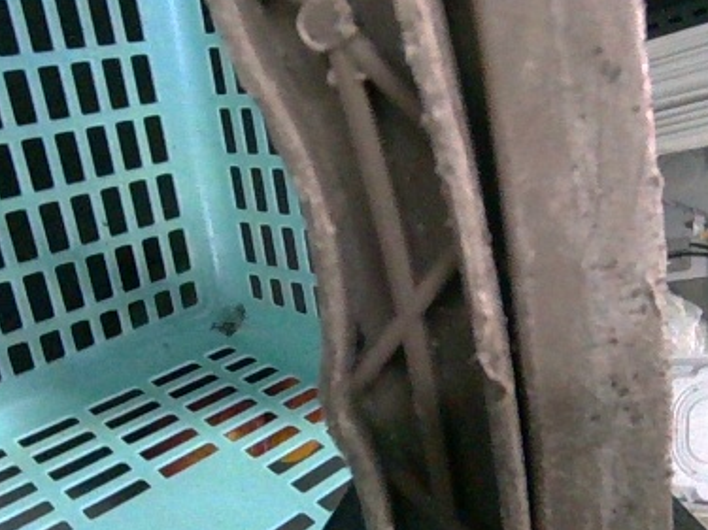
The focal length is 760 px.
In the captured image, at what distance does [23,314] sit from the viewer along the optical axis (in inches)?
12.78

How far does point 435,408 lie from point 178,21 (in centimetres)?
30.6

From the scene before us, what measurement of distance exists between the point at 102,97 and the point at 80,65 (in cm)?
1.5

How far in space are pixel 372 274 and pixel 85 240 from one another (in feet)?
0.933

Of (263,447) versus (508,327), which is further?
(263,447)

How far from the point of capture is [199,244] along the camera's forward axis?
37.1 centimetres

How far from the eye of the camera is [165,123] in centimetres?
34.9

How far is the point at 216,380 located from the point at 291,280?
5.7cm

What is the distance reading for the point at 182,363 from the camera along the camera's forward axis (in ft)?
1.206

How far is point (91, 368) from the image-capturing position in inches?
13.58

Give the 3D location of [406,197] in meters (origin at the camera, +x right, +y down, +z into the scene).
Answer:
(0.005, -0.007, 0.075)

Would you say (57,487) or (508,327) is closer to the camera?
(508,327)

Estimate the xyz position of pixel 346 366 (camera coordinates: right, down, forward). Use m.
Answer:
(-0.001, 0.010, 0.078)

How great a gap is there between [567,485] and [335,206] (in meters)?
0.035

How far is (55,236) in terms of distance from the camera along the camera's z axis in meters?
0.328

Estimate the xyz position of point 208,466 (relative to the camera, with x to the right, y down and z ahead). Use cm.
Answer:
(-5.5, 7.7, 29.2)

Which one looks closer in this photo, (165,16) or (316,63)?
(316,63)

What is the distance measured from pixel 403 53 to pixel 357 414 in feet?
0.119

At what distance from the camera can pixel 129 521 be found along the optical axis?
27.0 centimetres

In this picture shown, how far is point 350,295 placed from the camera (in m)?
0.078

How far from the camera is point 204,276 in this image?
0.375m
